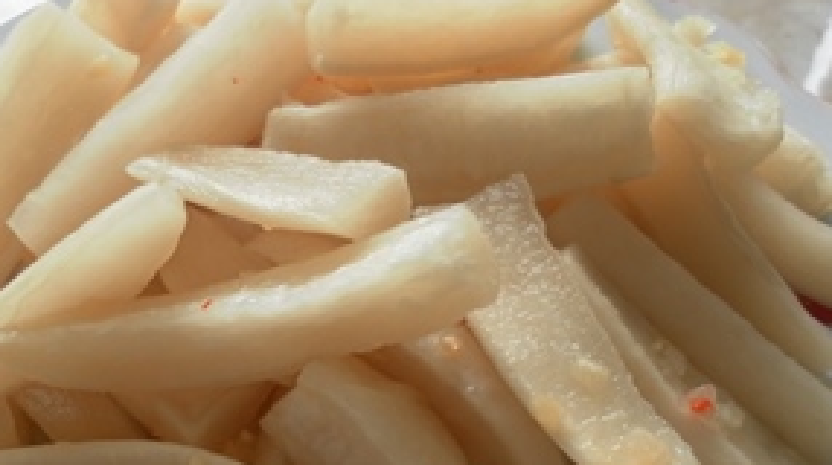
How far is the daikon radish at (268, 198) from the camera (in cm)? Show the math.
Edge pixels: (126, 172), (412, 200)
Real size ≈ 4.6 cm
Apparent size = √((412 − 126)² + (200 − 172)²) = 287 px
Focal length ≈ 1060 px
Depth = focal length × real size ÷ apparent size = 1060 × 4.6 ÷ 287 = 17.0 cm
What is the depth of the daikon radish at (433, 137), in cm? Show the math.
Edge pixels: (260, 144), (652, 102)
Real size ≈ 6.5 cm
Apparent size = √((652 − 260)² + (144 − 102)²) = 394 px
Depth = focal length × real size ÷ apparent size = 1060 × 6.5 ÷ 394 = 17.5 cm
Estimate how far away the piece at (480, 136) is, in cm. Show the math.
Edge pixels: (261, 146), (651, 104)
Real size ≈ 6.5 cm
Apparent size = √((651 − 261)² + (146 − 104)²) = 392 px
Depth = focal length × real size ÷ apparent size = 1060 × 6.5 ÷ 392 = 17.6 cm
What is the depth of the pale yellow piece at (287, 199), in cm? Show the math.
Edge pixels: (125, 170), (412, 201)
Real size ≈ 4.6 cm
Apparent size = √((412 − 125)² + (201 − 170)²) = 289 px
Depth = focal length × real size ÷ apparent size = 1060 × 4.6 ÷ 289 = 16.9 cm
